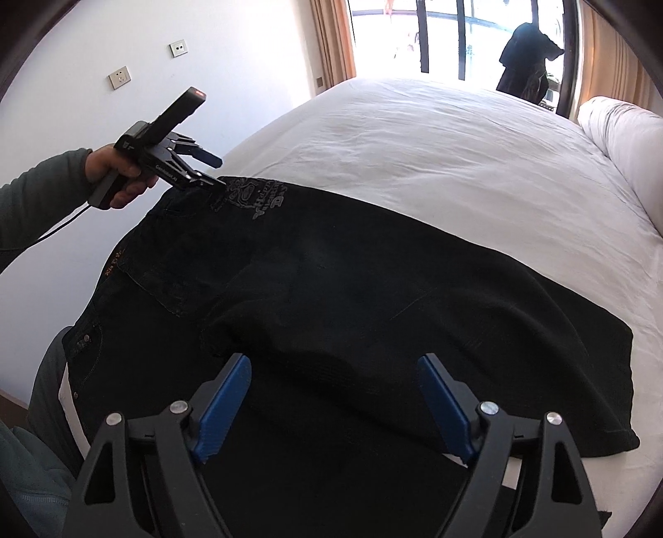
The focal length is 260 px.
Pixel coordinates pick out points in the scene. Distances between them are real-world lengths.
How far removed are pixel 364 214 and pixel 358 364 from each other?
0.159m

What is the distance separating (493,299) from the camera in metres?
0.211

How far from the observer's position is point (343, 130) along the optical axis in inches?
19.27

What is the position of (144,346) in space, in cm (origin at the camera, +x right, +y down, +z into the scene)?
(-20.3, 6.5, 21.3)

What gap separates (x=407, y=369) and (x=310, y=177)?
1.084ft

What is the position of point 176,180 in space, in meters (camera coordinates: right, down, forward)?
(-0.206, -0.138, 0.269)

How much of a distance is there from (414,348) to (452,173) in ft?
1.085

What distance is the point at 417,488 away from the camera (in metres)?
0.136

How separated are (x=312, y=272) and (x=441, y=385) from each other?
170 millimetres

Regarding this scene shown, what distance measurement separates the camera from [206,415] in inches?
2.70

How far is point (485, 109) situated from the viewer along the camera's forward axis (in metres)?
0.599

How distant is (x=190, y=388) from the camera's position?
19.1 centimetres

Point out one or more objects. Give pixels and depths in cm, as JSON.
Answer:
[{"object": "black pants", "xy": [331, 289], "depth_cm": 22.6}]

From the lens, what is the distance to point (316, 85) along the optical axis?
1.793 m

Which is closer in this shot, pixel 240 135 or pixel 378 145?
pixel 378 145

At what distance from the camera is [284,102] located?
1533mm

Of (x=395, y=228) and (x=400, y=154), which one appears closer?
(x=395, y=228)

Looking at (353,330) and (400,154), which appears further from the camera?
(400,154)
